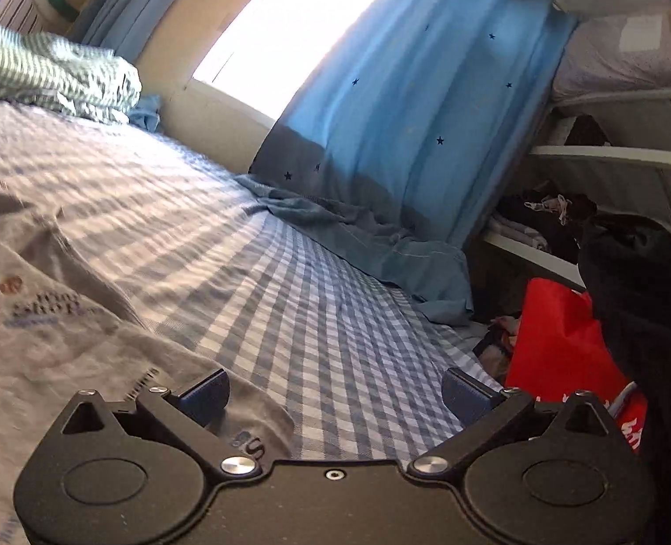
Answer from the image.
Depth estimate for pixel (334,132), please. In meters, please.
It's 1.283 m away.
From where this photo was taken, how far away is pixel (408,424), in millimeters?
That's 301 mm.
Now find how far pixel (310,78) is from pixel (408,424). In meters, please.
Around 1.298 m, point to point.
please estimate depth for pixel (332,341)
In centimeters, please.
Close to 38.3 cm.
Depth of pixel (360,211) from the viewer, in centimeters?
Pixel (360,211) sits about 130.6 cm away.
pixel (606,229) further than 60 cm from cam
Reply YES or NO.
NO
